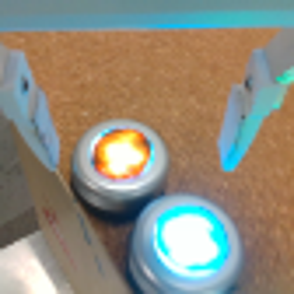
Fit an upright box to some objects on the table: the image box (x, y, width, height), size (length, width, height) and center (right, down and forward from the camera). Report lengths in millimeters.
1. round silver push light: [70, 119, 98, 95], [64, 63, 46], [-19, 16, 259] mm

